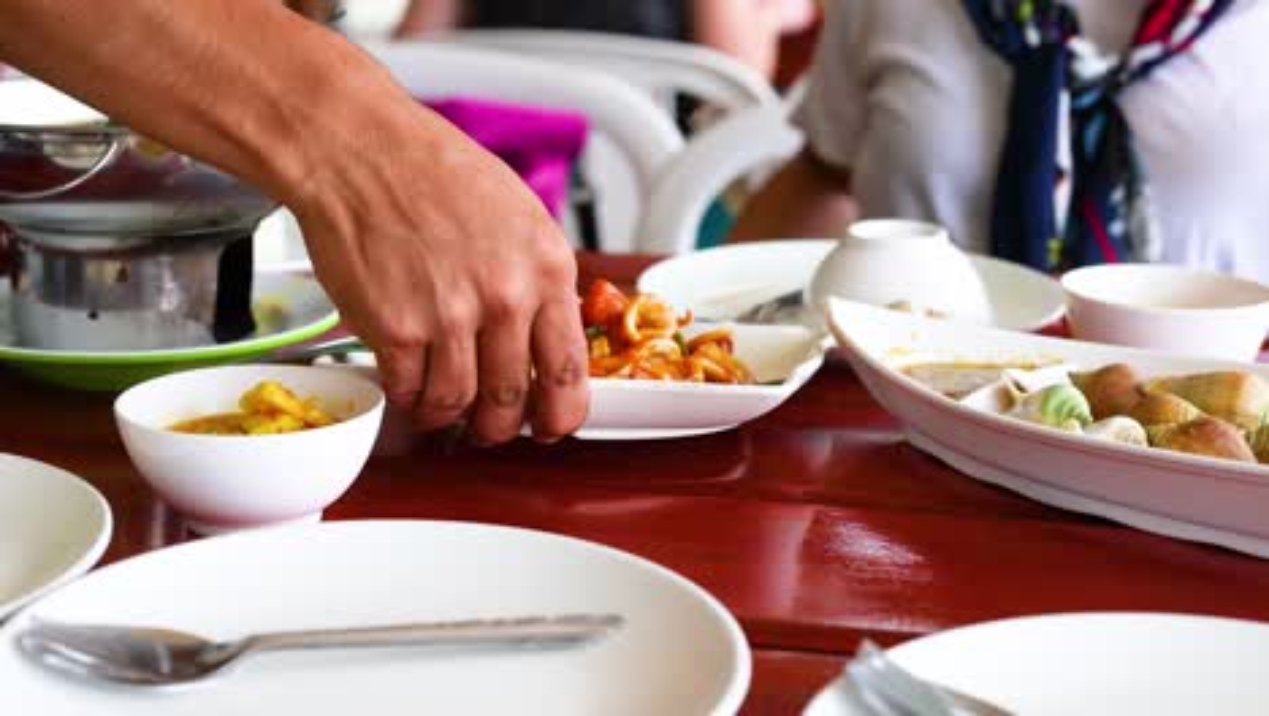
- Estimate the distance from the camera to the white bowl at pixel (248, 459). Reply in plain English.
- The estimated depth of the white bowl at pixel (248, 459) from the camera is 103.3 centimeters.
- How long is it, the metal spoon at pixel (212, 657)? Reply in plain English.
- In the real world, the longest dimension of the metal spoon at pixel (212, 657) is about 21.2 centimeters.
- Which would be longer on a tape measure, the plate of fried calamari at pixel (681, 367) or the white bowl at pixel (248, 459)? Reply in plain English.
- Looking at the plate of fried calamari at pixel (681, 367) and the white bowl at pixel (248, 459), the one that is larger in reality is the plate of fried calamari.
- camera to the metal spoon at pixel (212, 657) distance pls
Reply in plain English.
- From the viewpoint of this photo, the metal spoon at pixel (212, 657) is 93.5 centimeters away.
